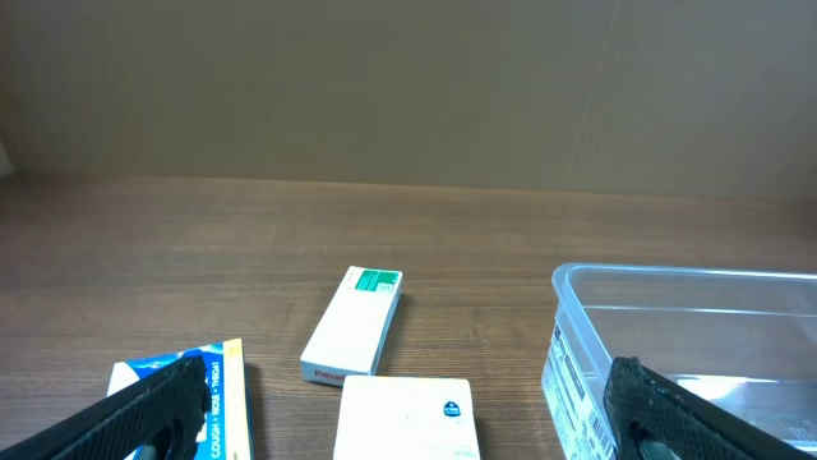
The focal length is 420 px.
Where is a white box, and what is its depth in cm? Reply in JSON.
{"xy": [345, 346], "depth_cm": 30.0}
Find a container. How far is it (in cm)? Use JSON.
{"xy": [716, 326], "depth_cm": 29.7}
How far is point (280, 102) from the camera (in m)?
0.559
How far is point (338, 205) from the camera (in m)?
0.553
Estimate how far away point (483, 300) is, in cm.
39.6
